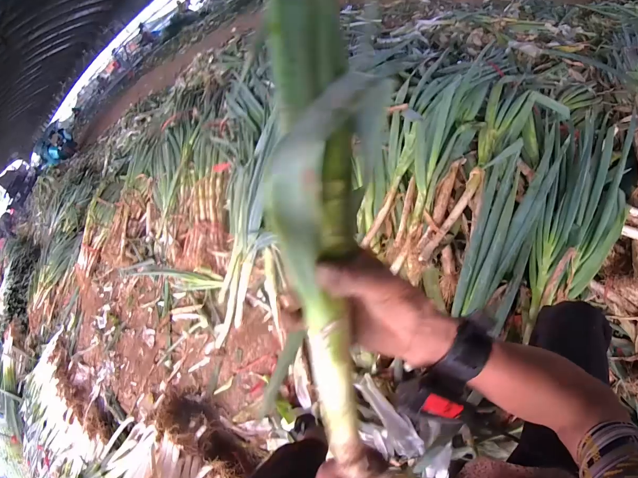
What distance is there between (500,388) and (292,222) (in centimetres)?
22.2

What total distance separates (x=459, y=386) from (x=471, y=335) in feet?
0.16

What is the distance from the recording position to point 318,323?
232 millimetres

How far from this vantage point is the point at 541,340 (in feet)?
1.15

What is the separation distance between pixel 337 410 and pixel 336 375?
0.119ft

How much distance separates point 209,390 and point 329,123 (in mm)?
1190

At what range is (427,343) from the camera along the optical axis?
243 mm

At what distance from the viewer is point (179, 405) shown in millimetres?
1087

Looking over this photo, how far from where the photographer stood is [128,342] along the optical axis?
1.51 m

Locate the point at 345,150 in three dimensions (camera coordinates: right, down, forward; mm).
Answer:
(18, -65, 230)

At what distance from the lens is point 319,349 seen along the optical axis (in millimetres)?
238

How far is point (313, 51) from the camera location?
0.21 meters

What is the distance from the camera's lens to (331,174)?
23.1cm

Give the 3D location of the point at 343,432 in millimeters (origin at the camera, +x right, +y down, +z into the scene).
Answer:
(15, 168, 246)

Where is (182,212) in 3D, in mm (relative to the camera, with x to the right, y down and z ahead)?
(-686, -127, 1518)

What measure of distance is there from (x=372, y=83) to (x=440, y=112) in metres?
0.63

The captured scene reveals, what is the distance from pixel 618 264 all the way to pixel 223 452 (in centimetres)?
130.9

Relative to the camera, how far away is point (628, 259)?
1.752 feet
